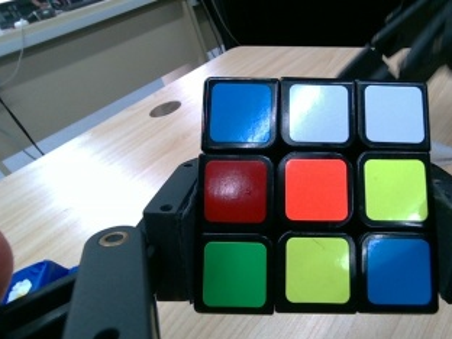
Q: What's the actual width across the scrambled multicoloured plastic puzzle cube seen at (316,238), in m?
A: It's about 0.06 metres across.
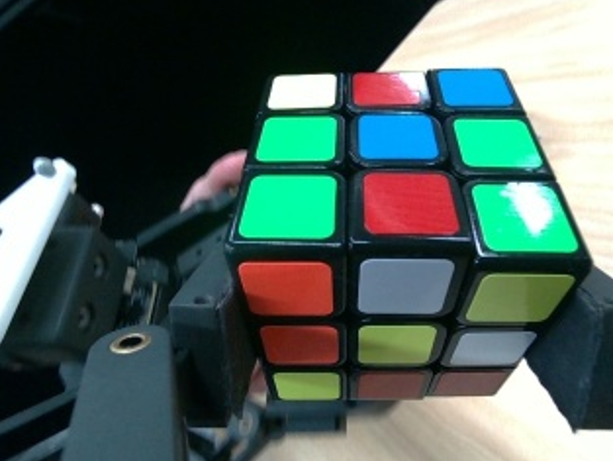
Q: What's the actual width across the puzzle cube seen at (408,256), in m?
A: It's about 0.06 metres across.
